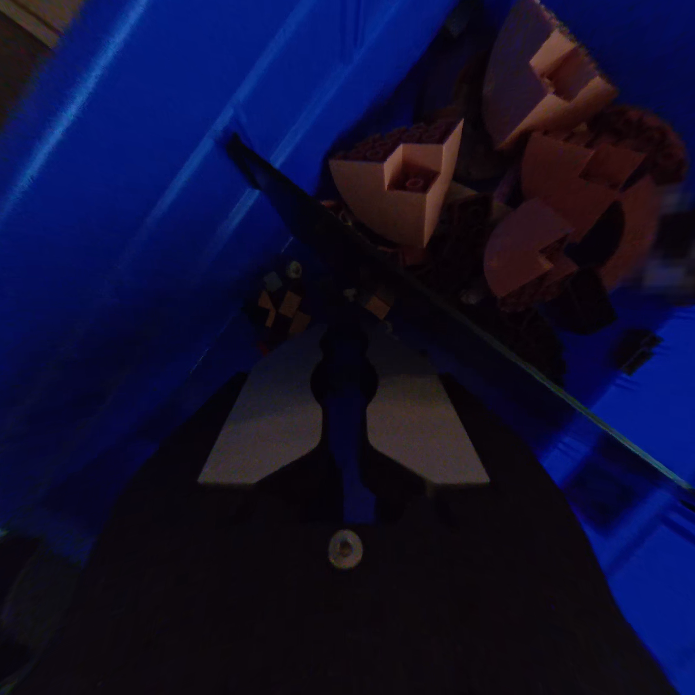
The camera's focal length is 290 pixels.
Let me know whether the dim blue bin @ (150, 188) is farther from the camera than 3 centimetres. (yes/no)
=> Yes
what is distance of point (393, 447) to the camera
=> Approx. 7.1 centimetres
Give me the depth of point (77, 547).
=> Approx. 10.4 centimetres
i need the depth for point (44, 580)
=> Approx. 23.4 centimetres
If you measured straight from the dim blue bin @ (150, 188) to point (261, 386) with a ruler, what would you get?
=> Approx. 5.5 centimetres
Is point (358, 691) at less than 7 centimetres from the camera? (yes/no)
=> Yes
